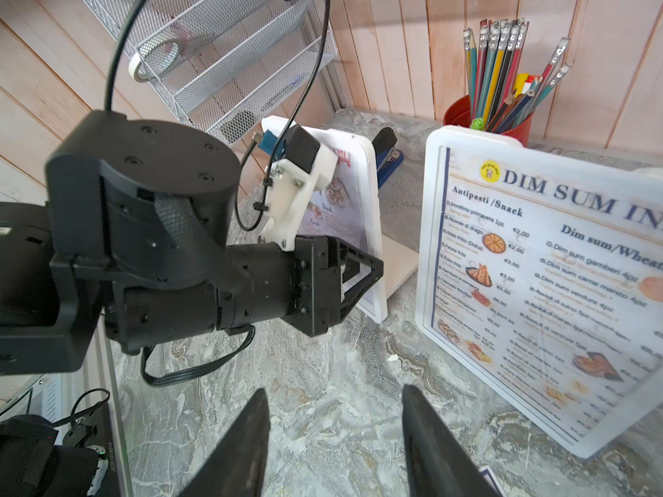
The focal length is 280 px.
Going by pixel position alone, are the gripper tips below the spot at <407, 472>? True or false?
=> false
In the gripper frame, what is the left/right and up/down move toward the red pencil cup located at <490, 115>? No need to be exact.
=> right by 18 cm, up by 7 cm
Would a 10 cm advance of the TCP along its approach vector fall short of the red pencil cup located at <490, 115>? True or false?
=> true
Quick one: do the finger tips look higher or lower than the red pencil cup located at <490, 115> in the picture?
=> lower
